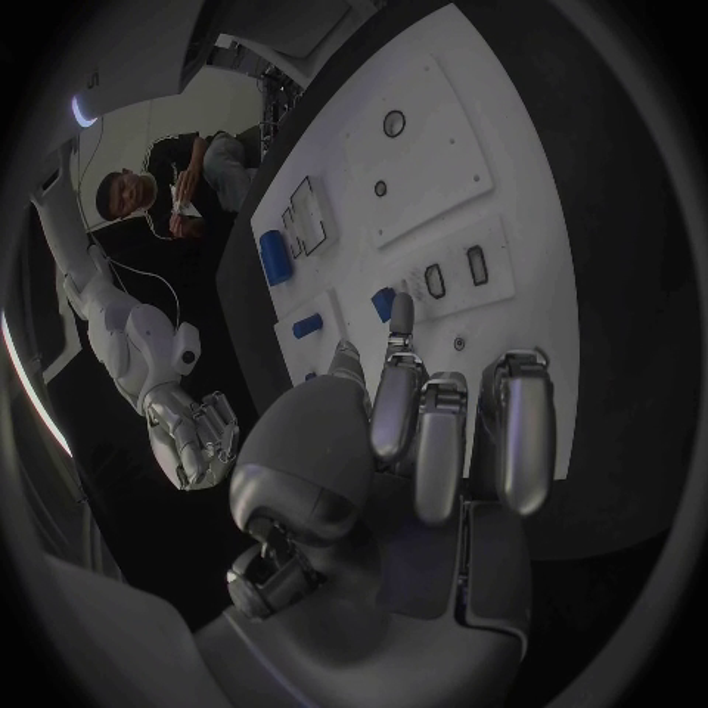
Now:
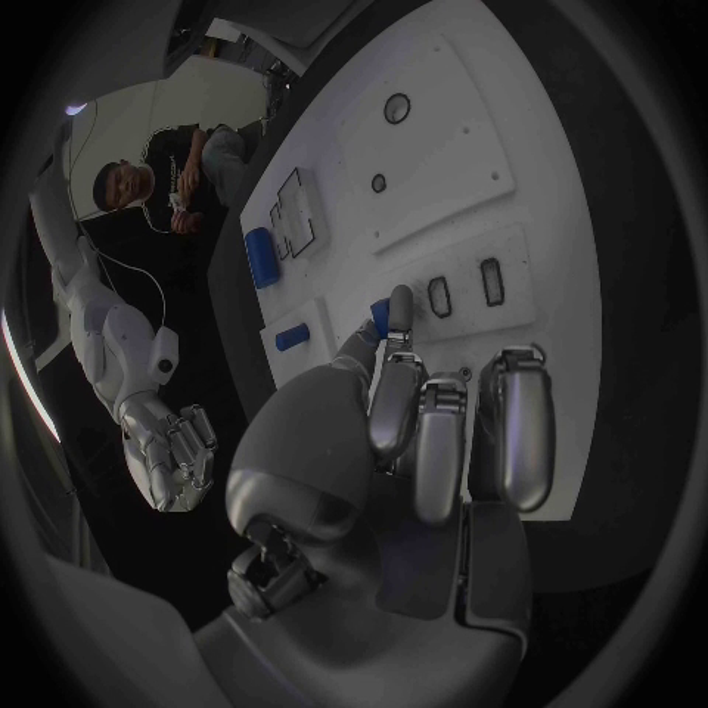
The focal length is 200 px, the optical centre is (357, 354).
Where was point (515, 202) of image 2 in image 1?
[494, 198]
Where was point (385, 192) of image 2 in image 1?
[386, 196]
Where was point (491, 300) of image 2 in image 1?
[477, 280]
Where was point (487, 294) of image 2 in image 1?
[474, 275]
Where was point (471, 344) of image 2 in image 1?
[463, 319]
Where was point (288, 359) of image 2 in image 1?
[302, 348]
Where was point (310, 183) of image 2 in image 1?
[319, 189]
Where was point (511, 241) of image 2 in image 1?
[491, 230]
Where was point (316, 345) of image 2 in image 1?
[328, 332]
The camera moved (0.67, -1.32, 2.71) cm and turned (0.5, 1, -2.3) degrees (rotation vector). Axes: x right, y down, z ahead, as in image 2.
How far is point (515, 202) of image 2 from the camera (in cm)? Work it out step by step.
Same point in image 1: (494, 198)
Lens distortion: too large to triangulate
Depth by eye ≈ 8.7 cm
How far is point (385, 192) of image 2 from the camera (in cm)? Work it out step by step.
Same point in image 1: (386, 196)
Lens distortion: too large to triangulate
Depth by eye ≈ 13.0 cm
